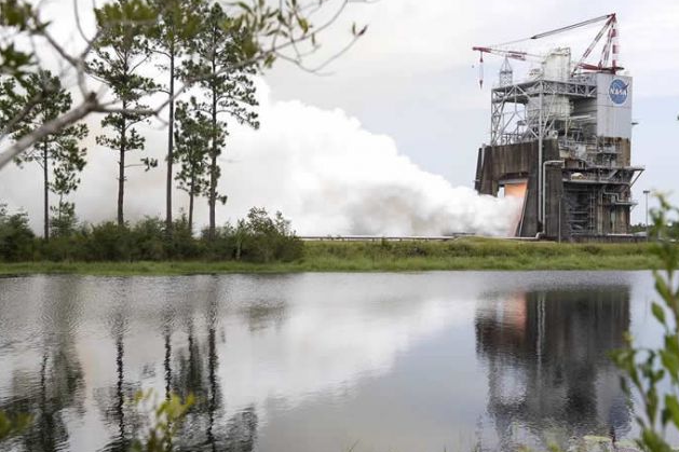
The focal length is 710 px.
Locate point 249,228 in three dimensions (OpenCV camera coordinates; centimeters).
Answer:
(-545, 14, 4345)

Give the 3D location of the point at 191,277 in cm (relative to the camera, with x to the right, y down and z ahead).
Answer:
(-709, 249, 3420)

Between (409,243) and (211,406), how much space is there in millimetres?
40768

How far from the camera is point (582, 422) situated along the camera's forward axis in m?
9.87

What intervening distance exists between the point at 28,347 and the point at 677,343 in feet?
49.8

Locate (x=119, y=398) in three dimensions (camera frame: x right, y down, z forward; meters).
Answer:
(-3.38, 2.65, 10.91)

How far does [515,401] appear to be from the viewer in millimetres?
11077

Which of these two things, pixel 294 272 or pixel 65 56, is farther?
pixel 294 272

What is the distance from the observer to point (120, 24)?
342cm

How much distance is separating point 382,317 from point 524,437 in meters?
11.8

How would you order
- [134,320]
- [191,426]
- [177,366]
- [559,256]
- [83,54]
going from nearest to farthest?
1. [83,54]
2. [191,426]
3. [177,366]
4. [134,320]
5. [559,256]

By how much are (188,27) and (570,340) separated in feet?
51.8

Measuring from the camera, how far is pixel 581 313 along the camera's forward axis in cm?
2322

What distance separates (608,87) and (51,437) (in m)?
78.8

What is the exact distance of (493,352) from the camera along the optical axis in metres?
15.6

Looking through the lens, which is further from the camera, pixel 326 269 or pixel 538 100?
pixel 538 100

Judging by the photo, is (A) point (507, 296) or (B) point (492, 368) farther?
(A) point (507, 296)

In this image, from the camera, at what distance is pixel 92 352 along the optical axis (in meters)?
14.8

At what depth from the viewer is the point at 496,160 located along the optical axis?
7877cm

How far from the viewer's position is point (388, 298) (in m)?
26.5

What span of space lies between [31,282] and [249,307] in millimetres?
13362

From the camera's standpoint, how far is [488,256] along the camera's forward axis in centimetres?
5150

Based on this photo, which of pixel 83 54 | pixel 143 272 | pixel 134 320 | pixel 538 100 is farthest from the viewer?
pixel 538 100
